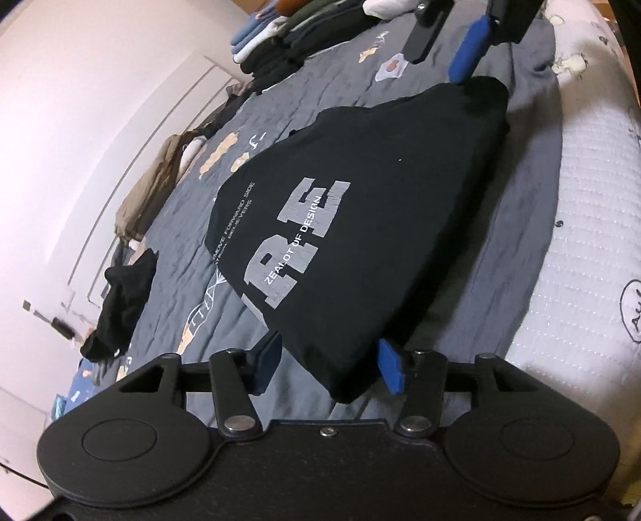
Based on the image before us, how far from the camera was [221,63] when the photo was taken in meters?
1.66

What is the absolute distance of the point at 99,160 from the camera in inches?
52.66

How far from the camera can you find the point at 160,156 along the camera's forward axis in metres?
1.35

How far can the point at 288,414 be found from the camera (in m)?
0.19

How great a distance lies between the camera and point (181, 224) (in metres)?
0.74

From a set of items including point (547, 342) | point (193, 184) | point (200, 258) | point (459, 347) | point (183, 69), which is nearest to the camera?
point (547, 342)

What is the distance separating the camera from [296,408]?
189 mm

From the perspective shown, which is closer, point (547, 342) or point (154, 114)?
point (547, 342)

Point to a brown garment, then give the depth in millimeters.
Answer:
(148,192), 1283 millimeters

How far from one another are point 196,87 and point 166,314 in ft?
5.83

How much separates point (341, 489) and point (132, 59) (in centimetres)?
226.0

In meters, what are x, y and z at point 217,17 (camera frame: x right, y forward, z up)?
(-0.818, 1.542, 1.830)

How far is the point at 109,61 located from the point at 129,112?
1.466 feet

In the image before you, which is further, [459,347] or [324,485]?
[459,347]

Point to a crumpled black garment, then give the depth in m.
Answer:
(120, 305), 0.591 m

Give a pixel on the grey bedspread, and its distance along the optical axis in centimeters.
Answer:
(192, 289), 42.1 centimeters

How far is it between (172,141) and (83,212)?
0.71 metres

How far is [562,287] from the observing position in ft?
0.38

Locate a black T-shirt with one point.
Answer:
(361, 225)

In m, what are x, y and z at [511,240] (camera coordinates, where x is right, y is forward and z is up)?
(0.104, 0.148, 0.014)

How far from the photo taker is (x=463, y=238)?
17.0 centimetres
